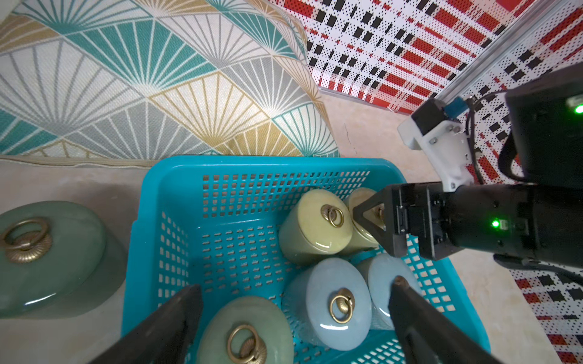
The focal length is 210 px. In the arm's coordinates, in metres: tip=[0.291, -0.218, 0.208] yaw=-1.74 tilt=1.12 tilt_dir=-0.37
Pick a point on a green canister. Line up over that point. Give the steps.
Green canister: pixel (246, 330)
Where the gripper would land: (248, 313)
Error right in the image ≈ -0.001 m
Error up in the image ≈ -0.011 m
Image right, in the arm's axes = (cos(yaw), sin(yaw)) = (cos(-1.74), sin(-1.74)) = (-0.168, -0.986)
Image up, in the arm's axes = (-sin(yaw), cos(yaw)) = (0.986, -0.168)
Move = error right × image right + error up × image up = -0.001 × (-0.168, -0.986) + (-0.011) × (0.986, -0.168) = (-0.011, 0.003) m
New position = tip + move = (0.291, -0.218) + (-0.011, 0.003) = (0.280, -0.215) m
Length of the move = √((-0.011)² + 0.003²) = 0.011 m
Lined up before the move (within 0.02 m)? 0.011 < 0.02, so yes
